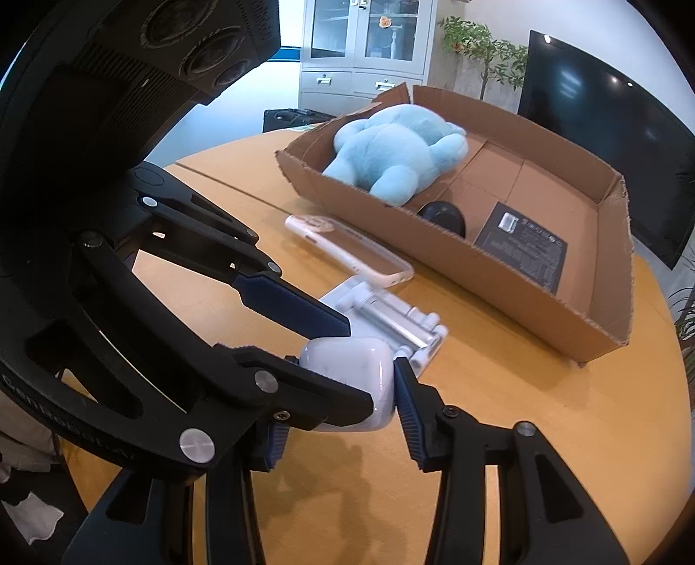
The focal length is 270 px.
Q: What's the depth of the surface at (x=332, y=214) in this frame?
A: About 352 millimeters.
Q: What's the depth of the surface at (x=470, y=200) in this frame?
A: About 317 millimeters.
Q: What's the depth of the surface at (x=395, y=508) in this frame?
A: About 123 millimeters.
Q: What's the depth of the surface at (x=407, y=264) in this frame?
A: About 275 millimeters.
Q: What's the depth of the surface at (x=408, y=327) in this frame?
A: About 200 millimeters.
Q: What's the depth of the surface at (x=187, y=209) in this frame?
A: About 96 millimeters.
